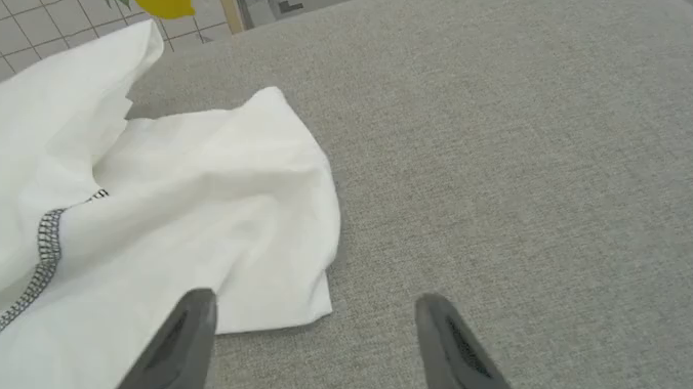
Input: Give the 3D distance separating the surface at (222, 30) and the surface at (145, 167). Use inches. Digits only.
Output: 25.2
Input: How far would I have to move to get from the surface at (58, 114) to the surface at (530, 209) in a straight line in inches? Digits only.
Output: 8.2
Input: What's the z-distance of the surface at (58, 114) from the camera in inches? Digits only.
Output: 8.7
